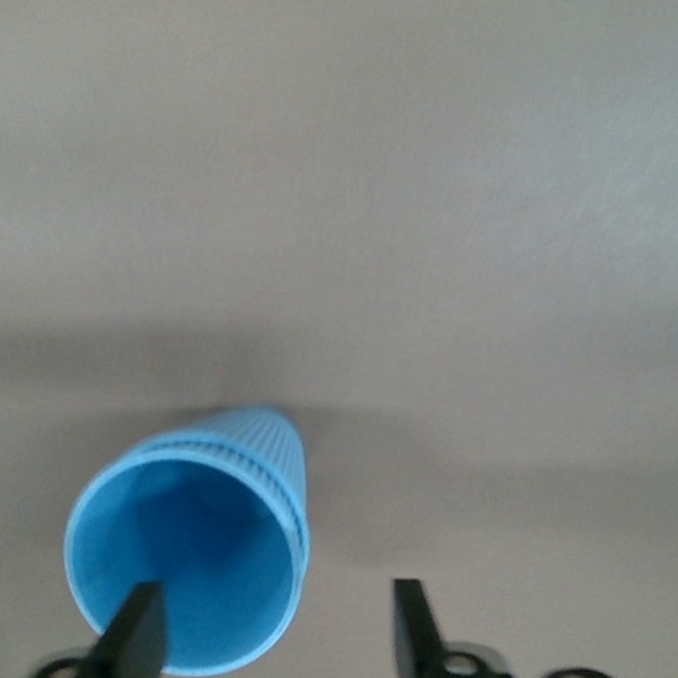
> Sideways move to line up with the blue cup, please.
5.0 centimeters left.
> How far from the camera would you say the blue cup is?
Approx. 31.3 centimeters.
